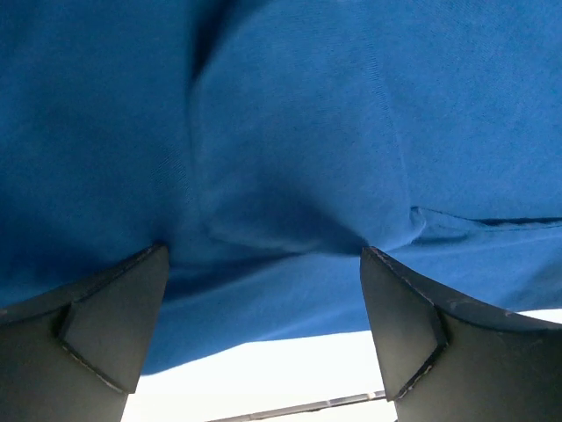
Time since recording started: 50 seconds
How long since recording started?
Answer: It has been 50 seconds since recording started.
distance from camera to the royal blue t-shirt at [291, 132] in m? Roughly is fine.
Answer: The royal blue t-shirt at [291, 132] is at a depth of 0.13 m.
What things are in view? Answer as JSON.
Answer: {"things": ["blue fabric", "two dark gripper fingers", "white surface"]}
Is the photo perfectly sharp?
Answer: No, the photo looks somewhat soft and blurry.
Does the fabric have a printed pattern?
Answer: No, the fabric looks plain, with only folds and seams showing.
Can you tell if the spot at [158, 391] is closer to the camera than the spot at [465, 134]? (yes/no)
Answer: no
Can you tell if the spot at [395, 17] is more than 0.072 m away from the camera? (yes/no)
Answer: yes
